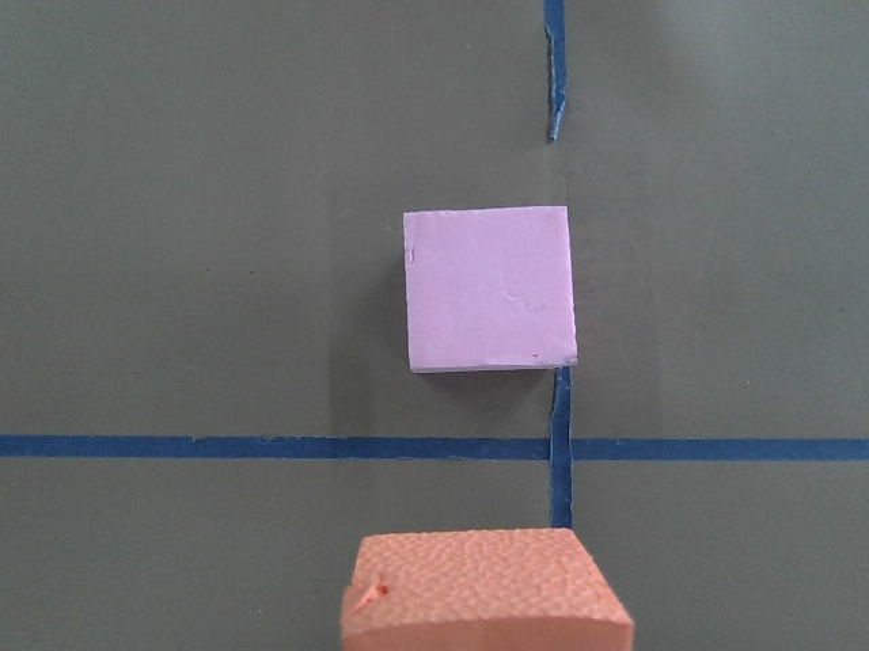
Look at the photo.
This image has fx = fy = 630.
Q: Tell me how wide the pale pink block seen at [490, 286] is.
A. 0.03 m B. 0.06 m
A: B
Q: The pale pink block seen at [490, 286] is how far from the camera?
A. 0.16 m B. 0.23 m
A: B
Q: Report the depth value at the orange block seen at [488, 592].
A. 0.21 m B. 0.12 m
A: B
